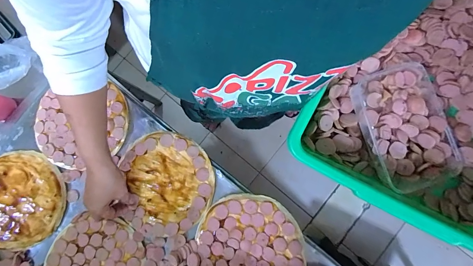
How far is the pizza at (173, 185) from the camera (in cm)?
53.7
